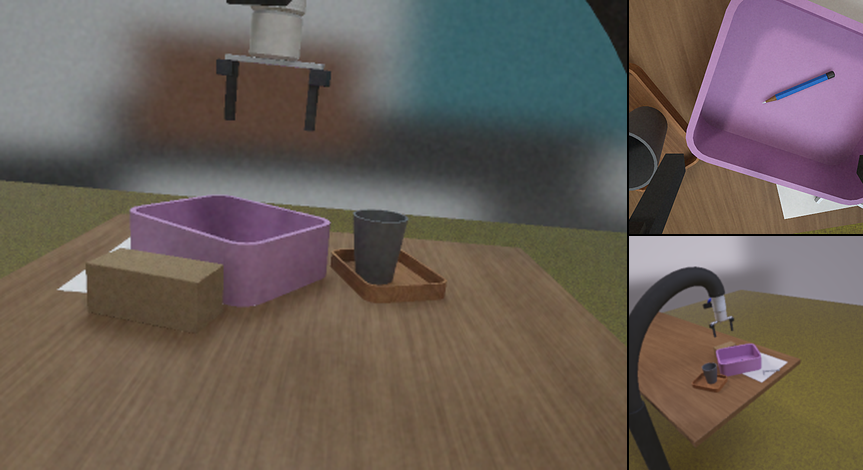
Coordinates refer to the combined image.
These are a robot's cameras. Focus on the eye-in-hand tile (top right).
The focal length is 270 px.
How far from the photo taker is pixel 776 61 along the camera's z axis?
307mm

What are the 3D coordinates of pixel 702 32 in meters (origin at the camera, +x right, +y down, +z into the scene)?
(-0.047, -0.093, 0.296)

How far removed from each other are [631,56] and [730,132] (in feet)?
0.48

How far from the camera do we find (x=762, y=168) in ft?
0.97

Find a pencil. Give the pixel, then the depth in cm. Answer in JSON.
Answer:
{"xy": [801, 87], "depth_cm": 31.3}

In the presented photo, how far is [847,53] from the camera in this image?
30.5 cm

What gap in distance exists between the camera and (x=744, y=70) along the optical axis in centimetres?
31.1

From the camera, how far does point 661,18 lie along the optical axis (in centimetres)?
28.9

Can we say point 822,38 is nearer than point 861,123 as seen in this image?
Yes

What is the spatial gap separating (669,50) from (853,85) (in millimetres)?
216

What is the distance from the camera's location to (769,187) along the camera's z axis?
38.3 centimetres

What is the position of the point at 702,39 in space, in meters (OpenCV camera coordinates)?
(-0.048, -0.085, 0.299)

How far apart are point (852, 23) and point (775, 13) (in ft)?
0.29

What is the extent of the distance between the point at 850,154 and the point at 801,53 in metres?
0.15

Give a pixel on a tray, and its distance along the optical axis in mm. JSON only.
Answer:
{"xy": [630, 98], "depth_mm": 322}

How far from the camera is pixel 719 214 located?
0.40 m

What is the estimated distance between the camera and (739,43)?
298mm

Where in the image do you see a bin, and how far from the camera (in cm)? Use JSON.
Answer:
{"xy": [806, 120], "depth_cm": 33.8}
